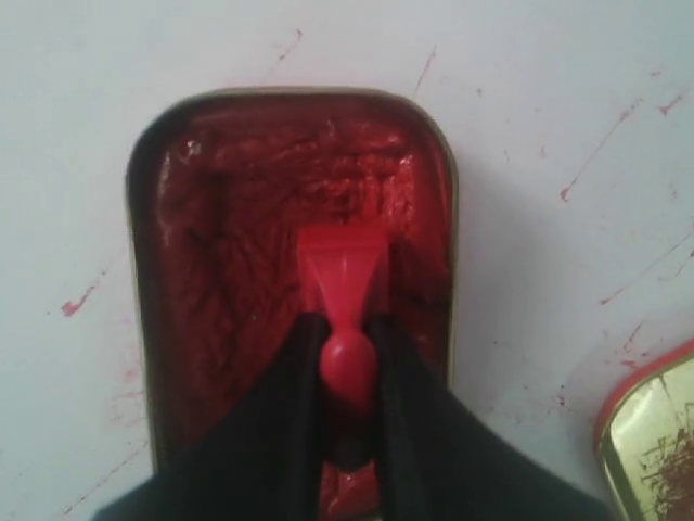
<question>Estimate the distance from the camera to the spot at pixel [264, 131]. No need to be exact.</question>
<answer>Measured from the camera, the spot at pixel [264, 131] is 0.13 m away.</answer>
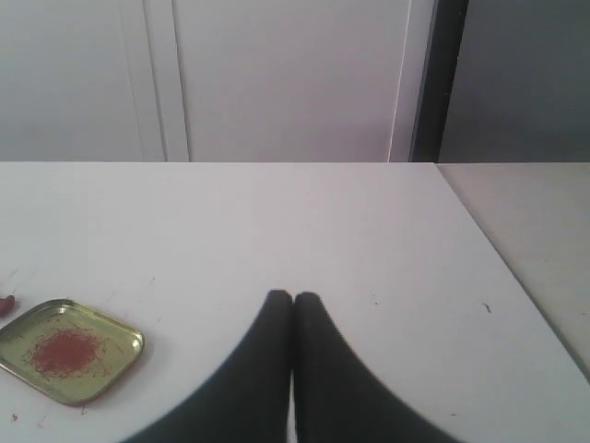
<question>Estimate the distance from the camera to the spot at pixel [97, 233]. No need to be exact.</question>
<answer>Measured from the camera, the spot at pixel [97, 233] is 0.55 m away.</answer>
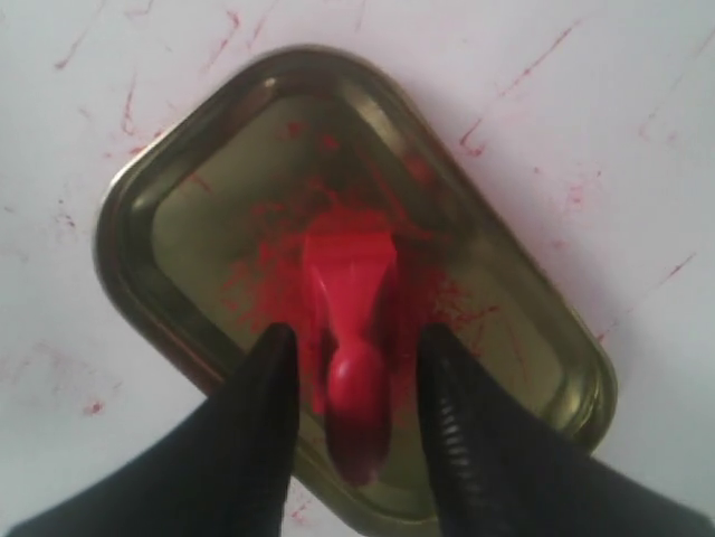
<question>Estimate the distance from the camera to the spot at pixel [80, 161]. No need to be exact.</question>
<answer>Measured from the camera, the spot at pixel [80, 161] is 0.13 m away.</answer>
